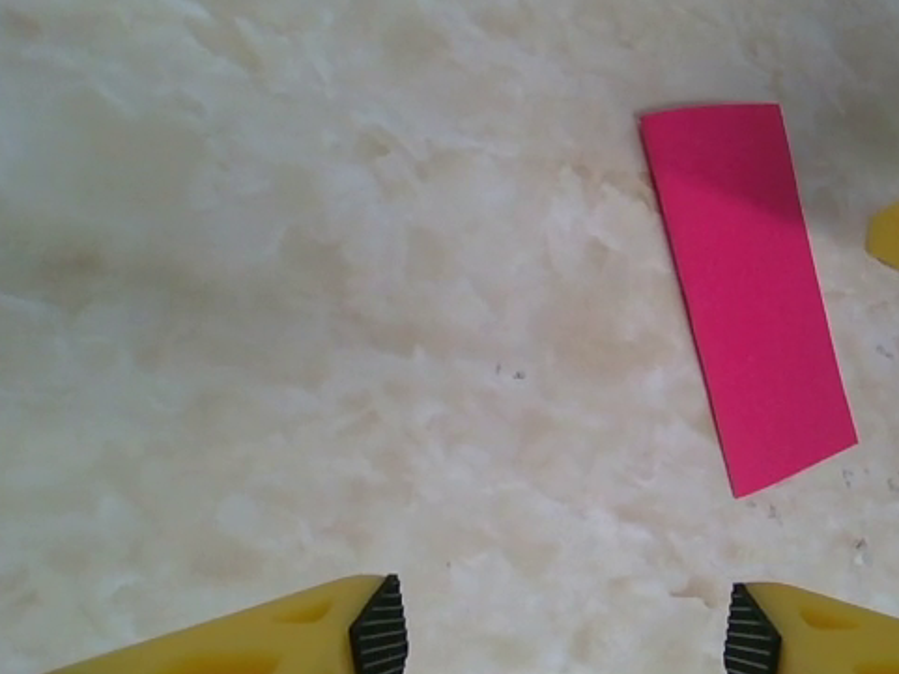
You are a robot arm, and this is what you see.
At its longest, the paper measures roughly 0.194 meters.
The paper is at a depth of 0.381 meters.
